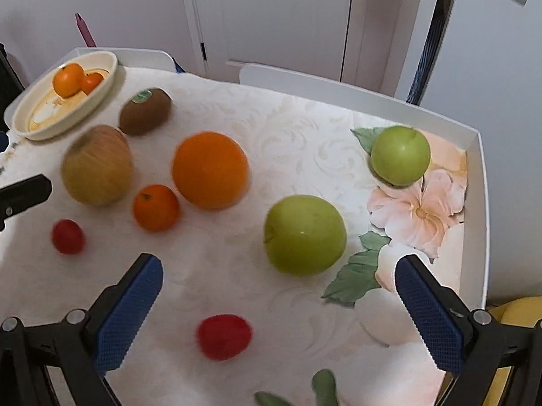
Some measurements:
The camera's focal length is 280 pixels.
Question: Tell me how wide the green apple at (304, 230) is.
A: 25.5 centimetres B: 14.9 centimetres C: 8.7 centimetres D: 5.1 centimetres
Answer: D

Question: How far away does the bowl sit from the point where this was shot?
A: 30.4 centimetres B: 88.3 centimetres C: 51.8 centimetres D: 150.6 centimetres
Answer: A

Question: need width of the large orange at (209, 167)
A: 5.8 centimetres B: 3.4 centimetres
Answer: A

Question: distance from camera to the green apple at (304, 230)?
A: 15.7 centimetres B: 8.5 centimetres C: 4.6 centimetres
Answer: A

